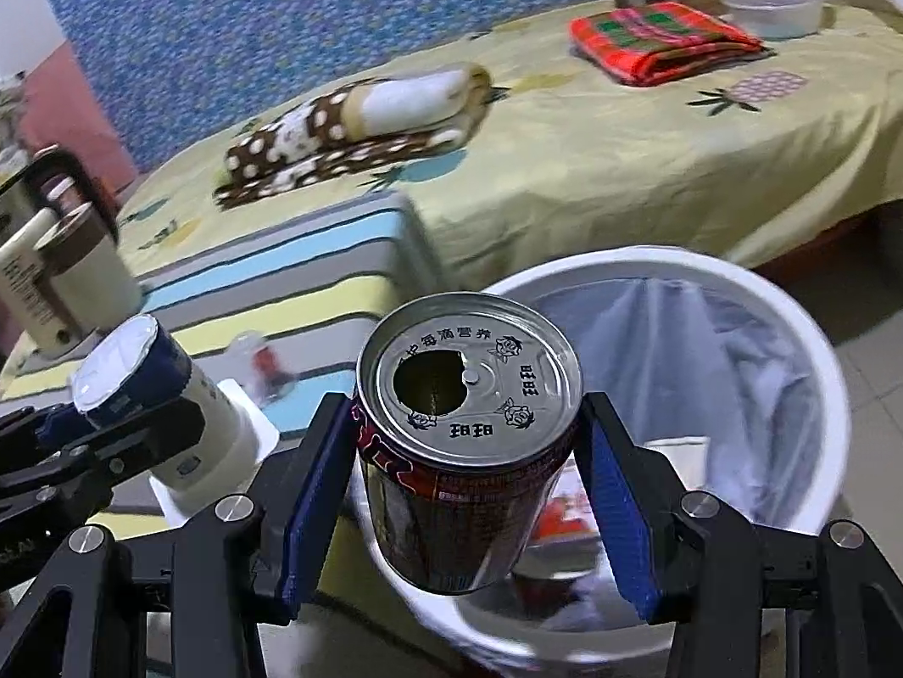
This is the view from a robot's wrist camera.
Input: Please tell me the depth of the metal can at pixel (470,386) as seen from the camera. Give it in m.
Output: 0.111 m or so.
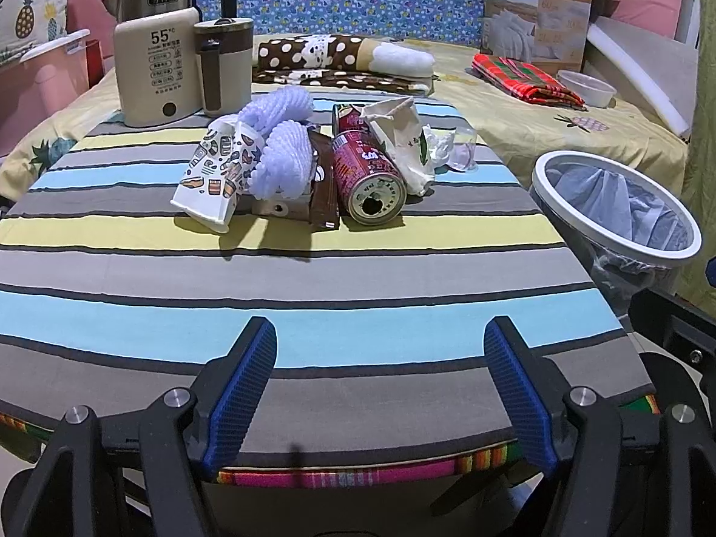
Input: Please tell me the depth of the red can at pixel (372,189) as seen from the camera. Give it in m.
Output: 0.288 m or so.
